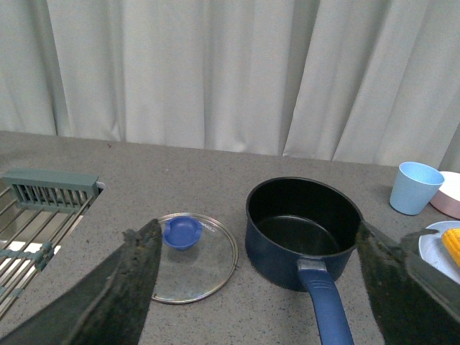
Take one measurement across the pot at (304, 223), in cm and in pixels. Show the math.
Physical size ≈ 13.2 cm
Opposite edges: (249, 256), (345, 263)
Size in pixels = √((345 - 249)² + (263 - 256)²) = 96 px
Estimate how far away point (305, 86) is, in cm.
59.9
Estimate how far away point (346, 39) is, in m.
0.56
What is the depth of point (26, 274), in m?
0.44
